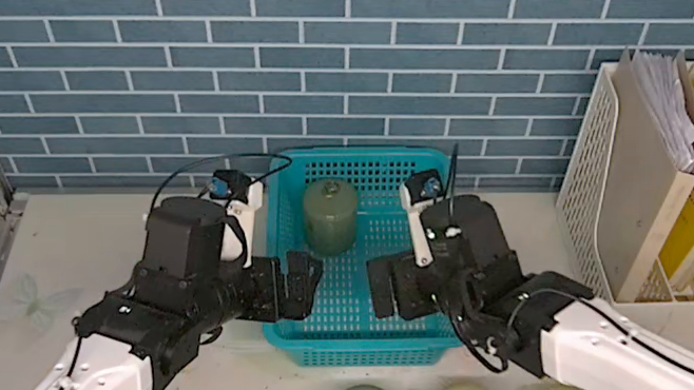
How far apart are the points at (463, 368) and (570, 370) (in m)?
0.437
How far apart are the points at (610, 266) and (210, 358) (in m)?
0.543
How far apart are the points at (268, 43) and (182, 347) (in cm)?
57.4
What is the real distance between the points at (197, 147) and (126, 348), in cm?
68.3
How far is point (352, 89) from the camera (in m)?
1.122
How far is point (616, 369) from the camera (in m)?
0.570
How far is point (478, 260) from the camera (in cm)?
66.8
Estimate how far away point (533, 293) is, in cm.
65.3
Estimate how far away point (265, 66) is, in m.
1.100
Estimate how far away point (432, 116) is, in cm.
116.2
